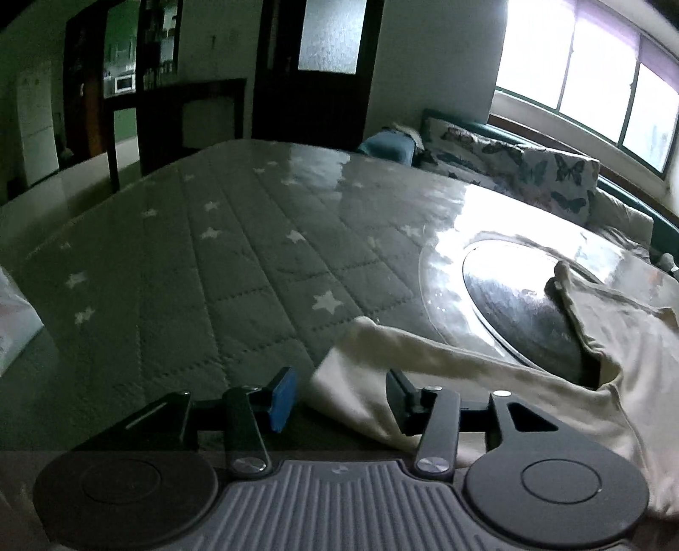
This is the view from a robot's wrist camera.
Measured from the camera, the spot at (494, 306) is 10.9 inches away.
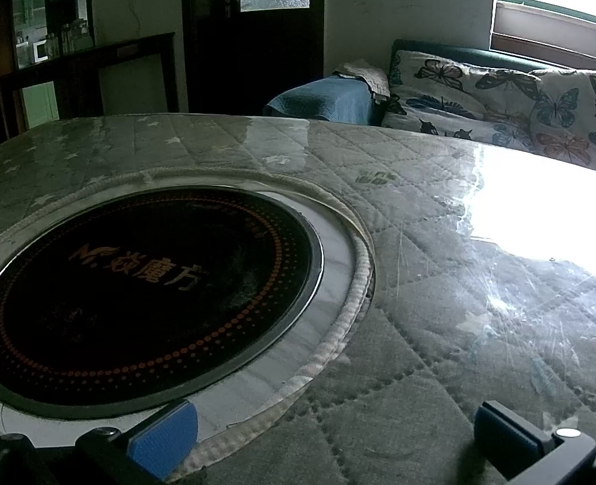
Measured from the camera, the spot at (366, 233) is 10.6 inches away.
